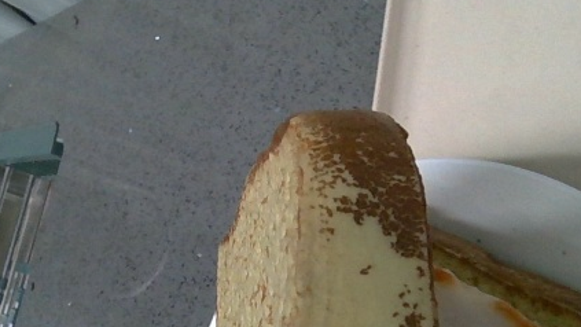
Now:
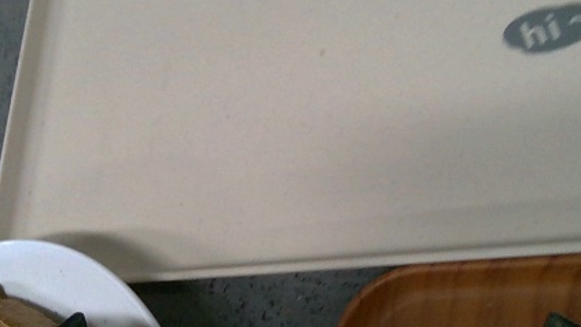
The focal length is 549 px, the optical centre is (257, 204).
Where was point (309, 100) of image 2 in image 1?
out of view
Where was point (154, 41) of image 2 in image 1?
out of view
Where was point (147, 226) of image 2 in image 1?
[578, 153]
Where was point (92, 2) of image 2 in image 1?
out of view
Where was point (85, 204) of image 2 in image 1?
[481, 129]
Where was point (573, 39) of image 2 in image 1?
out of view
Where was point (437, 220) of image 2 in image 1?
out of view
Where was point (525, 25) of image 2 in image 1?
out of view
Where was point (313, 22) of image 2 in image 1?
out of view
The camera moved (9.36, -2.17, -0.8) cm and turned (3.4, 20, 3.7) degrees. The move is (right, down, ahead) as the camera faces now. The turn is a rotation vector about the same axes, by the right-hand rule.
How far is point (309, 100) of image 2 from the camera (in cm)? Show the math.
Same point in image 1: out of view, so can't triangulate
Depth by eye ~ 23.0 cm
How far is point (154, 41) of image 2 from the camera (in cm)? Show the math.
Same point in image 1: out of view, so can't triangulate
Depth by eye ~ 28.1 cm
